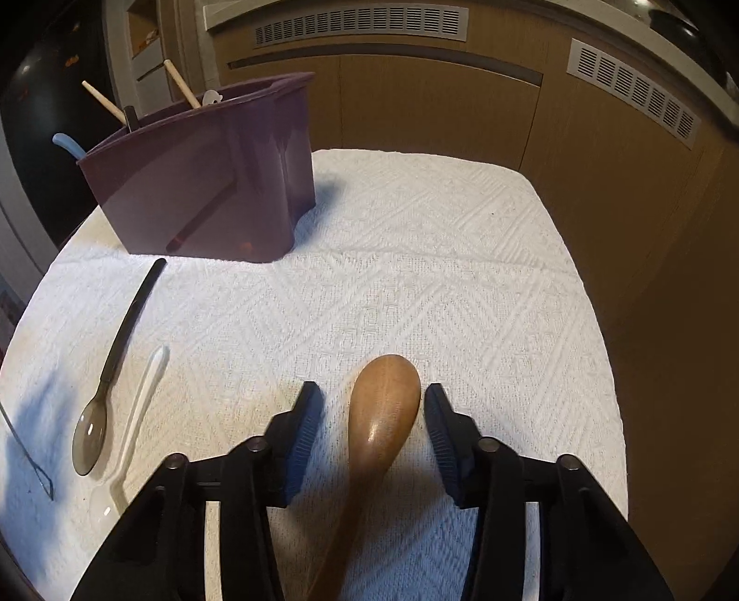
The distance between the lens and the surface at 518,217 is 8 in.
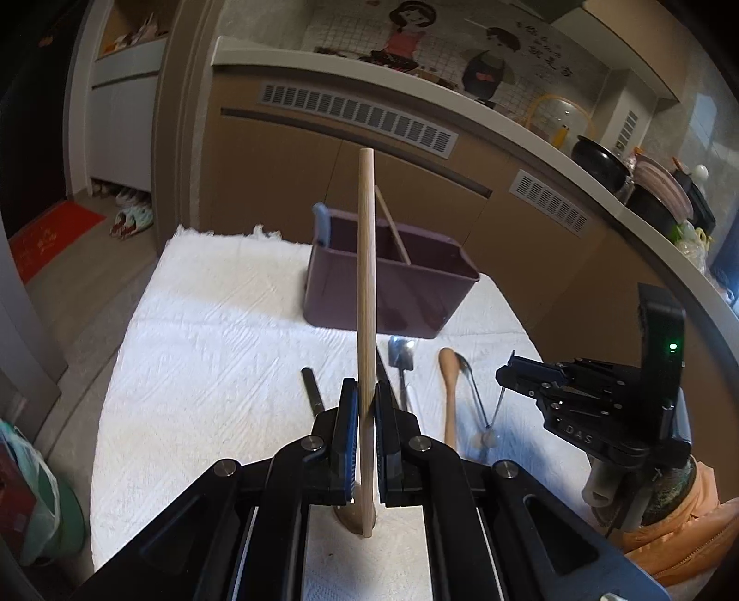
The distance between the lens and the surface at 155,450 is 7 in.
